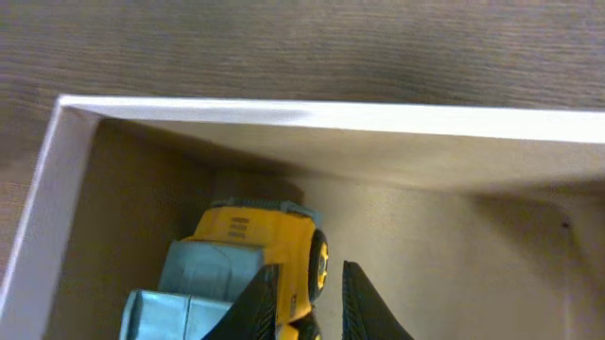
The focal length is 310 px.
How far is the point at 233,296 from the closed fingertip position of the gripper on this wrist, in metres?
0.03

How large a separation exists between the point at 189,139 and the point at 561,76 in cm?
19.0

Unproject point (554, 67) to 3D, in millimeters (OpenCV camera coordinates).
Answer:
(136, -54, 162)

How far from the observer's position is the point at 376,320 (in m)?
0.06

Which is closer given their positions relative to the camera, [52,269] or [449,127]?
[449,127]

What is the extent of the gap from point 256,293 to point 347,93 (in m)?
0.14

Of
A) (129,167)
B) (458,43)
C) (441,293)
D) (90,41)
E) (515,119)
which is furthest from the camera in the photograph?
(90,41)

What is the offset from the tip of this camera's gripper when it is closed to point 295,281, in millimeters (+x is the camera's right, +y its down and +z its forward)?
(-1, 9, 25)

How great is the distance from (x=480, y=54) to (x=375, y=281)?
0.14 meters

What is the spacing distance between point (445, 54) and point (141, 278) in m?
0.20

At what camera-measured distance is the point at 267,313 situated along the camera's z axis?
7.9 centimetres

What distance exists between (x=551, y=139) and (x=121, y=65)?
265 mm

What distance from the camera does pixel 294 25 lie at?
0.676 feet

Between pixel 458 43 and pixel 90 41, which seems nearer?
pixel 458 43

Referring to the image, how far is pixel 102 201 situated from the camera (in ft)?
0.37

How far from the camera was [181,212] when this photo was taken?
15.7 centimetres

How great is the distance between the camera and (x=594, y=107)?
15.4 centimetres

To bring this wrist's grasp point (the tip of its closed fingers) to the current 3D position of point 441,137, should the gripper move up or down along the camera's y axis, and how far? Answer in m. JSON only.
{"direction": "up", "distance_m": 0.043}

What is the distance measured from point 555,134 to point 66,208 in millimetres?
141

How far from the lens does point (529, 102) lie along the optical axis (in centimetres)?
16.2

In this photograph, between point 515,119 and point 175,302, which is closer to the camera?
point 515,119

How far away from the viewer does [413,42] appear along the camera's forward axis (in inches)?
7.24

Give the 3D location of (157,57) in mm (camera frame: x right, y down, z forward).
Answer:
(-106, -84, 228)

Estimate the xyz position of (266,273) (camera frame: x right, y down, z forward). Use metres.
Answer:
(-0.009, 0.029, 0.085)

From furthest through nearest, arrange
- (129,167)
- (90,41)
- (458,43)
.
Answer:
(90,41), (458,43), (129,167)

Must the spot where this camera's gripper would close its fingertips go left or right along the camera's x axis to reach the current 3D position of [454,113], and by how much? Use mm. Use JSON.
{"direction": "right", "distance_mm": 36}

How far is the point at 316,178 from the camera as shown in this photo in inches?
6.82
